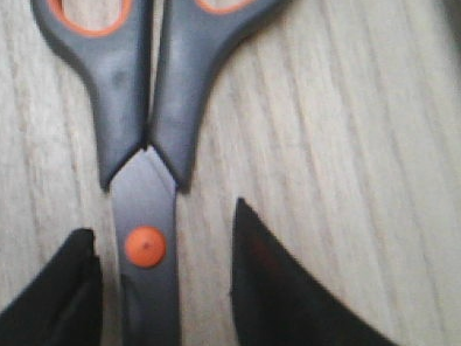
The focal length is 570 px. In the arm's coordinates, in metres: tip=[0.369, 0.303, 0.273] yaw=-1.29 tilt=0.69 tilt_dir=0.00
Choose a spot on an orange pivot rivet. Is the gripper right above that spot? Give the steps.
Orange pivot rivet: at (146, 241)
Where the gripper would land: (150, 272)
Offset right in the picture ≈ -0.001 m
Offset up in the picture ≈ 0.007 m
Picture right, in the arm's axes = (cos(yaw), sin(yaw)) = (cos(-1.29), sin(-1.29)) = (0.277, -0.961)
Picture up, in the arm's axes = (-sin(yaw), cos(yaw)) = (0.961, 0.277)
Move = offset right · picture right + offset up · picture up = -0.001 · (0.277, -0.961) + 0.007 · (0.961, 0.277) = (0.006, 0.003) m
Target = tip + move = (0.369, 0.303) + (0.006, 0.003) = (0.375, 0.306) m
Length of the move = √(0.006² + 0.003²) = 0.007 m
Lined up (within 0.02 m)? 0.007 < 0.02, so yes
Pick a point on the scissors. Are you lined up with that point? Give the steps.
Scissors: at (146, 146)
Where the gripper would land: (150, 272)
Offset right in the picture ≈ 0.000 m
Offset up in the picture ≈ 0.031 m
Picture right, in the arm's axes = (cos(yaw), sin(yaw)) = (cos(-1.29), sin(-1.29)) = (0.277, -0.961)
Picture up, in the arm's axes = (-sin(yaw), cos(yaw)) = (0.961, 0.277)
Move = offset right · picture right + offset up · picture up = 0.000 · (0.277, -0.961) + 0.031 · (0.961, 0.277) = (0.030, 0.009) m
Target = tip + move = (0.369, 0.303) + (0.030, 0.009) = (0.399, 0.312) m
Length of the move = √(0.030² + 0.009²) = 0.031 m
Lined up (within 0.02 m)? 0.031 ≥ 0.02, so no
